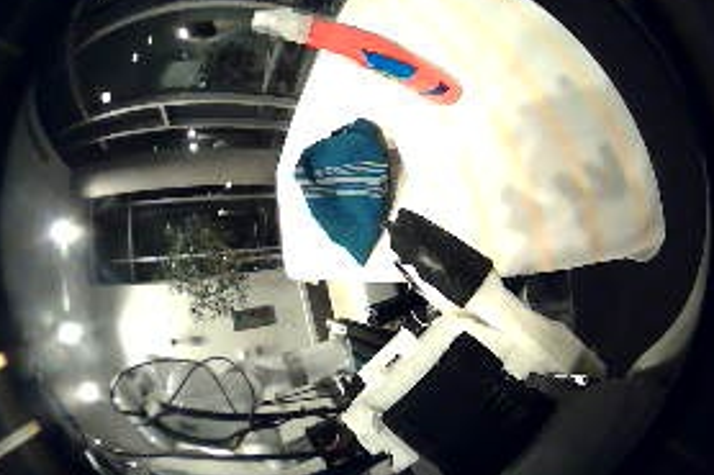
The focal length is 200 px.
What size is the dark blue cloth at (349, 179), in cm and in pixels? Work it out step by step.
Physical size ≈ 23.2 cm
Opposite edges: (329, 138), (378, 236)
Size in pixels = √((378 − 329)² + (236 − 138)²) = 110 px
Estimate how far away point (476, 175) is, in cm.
22.9
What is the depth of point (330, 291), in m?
1.47
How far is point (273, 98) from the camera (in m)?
1.92
